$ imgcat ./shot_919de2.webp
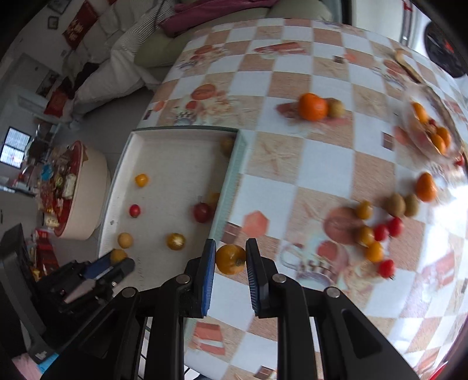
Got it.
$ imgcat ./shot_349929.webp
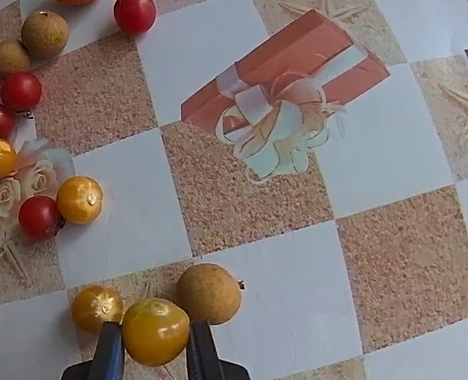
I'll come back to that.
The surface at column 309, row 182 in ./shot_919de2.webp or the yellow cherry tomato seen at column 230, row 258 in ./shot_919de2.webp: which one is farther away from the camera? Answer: Probably the surface at column 309, row 182 in ./shot_919de2.webp.
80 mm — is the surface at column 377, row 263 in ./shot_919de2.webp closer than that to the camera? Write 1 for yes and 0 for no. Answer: 0
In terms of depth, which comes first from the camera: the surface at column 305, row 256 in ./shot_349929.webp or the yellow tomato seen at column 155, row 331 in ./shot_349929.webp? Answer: That's the yellow tomato seen at column 155, row 331 in ./shot_349929.webp.
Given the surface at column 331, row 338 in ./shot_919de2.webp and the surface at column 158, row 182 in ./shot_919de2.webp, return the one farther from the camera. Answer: The surface at column 158, row 182 in ./shot_919de2.webp, it's more distant.
